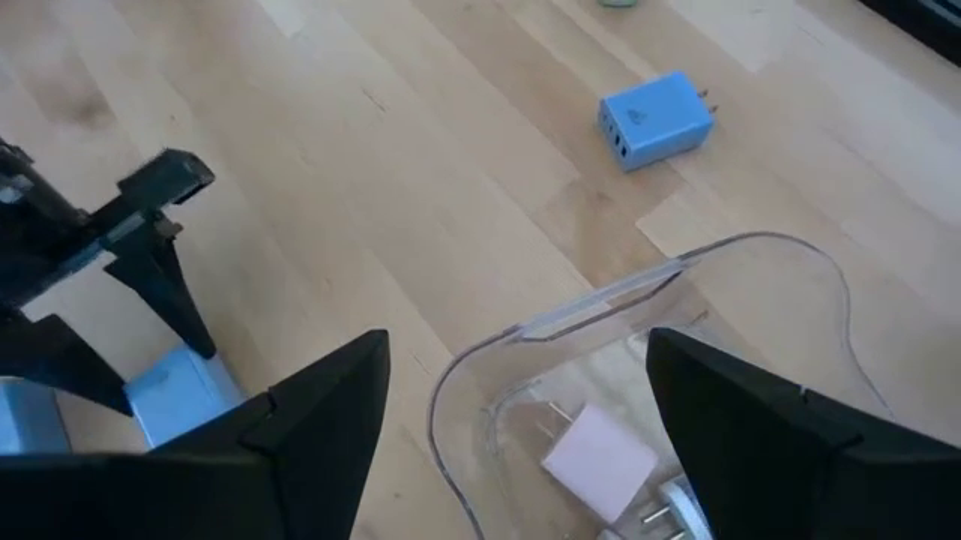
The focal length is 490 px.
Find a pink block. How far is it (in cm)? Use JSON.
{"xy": [610, 449], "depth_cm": 24.5}
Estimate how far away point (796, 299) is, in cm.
28.5
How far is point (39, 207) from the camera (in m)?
0.228
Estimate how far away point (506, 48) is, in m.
0.361
